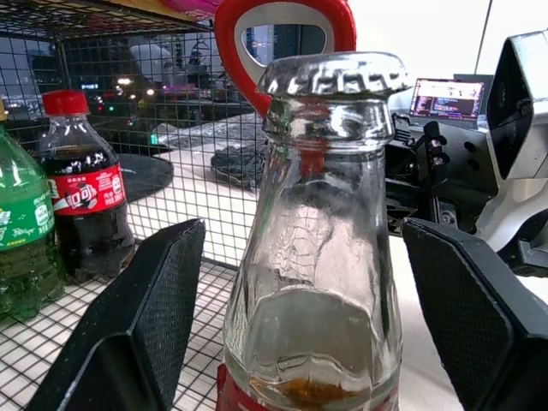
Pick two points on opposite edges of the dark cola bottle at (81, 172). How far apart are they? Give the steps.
Real span ≈ 15.3 cm
Opposite edges: (62, 89), (106, 275)
Span in the image = √((106 - 62)² + (275 - 89)²) = 191 px
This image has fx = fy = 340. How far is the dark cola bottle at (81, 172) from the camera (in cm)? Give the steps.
Depth = focal length × real span / span in the image = 340 × 15.3 / 191 = 27.2 cm
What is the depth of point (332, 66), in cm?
7.1
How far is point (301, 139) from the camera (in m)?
0.078
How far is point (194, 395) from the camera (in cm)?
18.8
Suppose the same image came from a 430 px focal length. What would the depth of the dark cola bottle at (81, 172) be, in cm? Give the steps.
Depth = focal length × real span / span in the image = 430 × 15.3 / 191 = 34.4 cm
